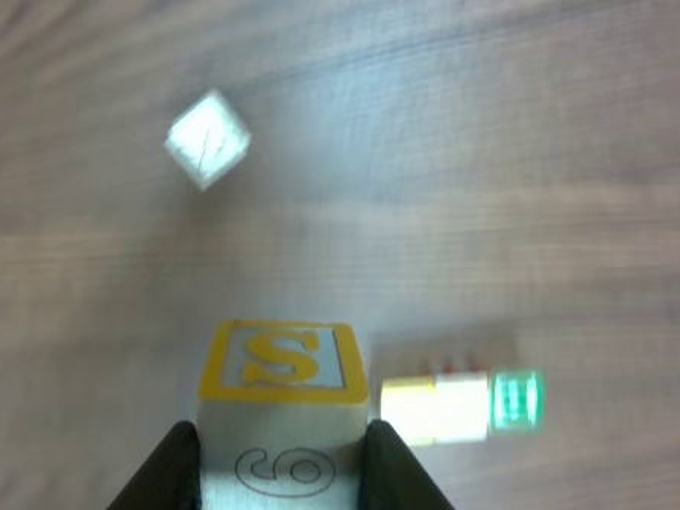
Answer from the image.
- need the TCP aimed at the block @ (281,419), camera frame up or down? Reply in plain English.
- Move up in the image.
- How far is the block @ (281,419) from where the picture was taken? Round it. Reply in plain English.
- Maybe 8cm.
